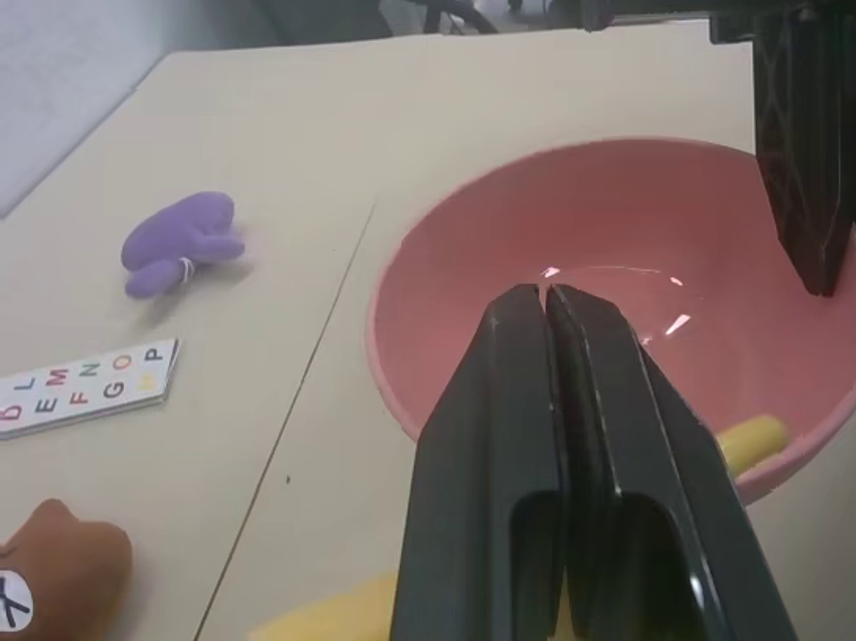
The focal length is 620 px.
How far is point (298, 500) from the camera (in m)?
0.36
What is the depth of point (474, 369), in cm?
7.3
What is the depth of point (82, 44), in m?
0.75
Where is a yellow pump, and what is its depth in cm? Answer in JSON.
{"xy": [747, 441], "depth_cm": 10.6}
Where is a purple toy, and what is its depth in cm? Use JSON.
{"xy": [184, 239], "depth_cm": 50.3}
